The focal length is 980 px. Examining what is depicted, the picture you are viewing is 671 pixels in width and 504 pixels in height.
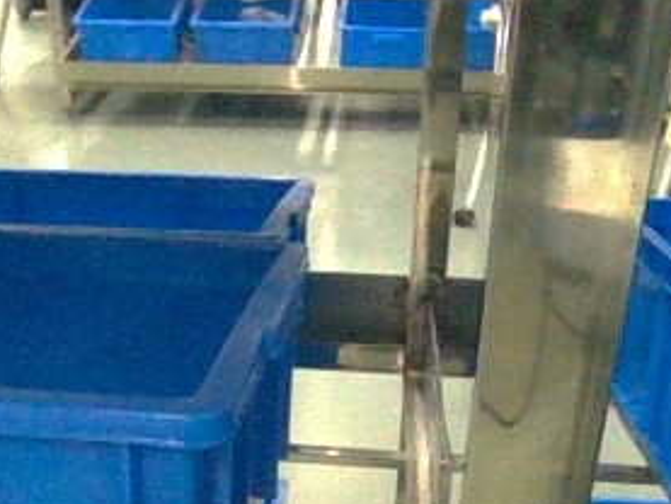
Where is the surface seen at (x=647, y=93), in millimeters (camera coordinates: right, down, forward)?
(74, -37, 237)

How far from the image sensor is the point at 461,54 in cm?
98.9

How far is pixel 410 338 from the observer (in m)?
1.077

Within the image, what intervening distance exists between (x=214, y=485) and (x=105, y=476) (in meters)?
0.048

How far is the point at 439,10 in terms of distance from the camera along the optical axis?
0.983 meters

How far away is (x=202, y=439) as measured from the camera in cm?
37.9

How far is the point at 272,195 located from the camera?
40.97 inches

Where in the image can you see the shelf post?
[555,371]

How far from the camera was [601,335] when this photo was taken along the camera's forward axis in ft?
0.854

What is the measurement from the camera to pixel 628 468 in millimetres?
866

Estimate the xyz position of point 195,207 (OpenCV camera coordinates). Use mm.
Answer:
(-149, -46, 1052)

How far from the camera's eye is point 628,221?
0.248 m

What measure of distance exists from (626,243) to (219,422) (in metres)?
0.189
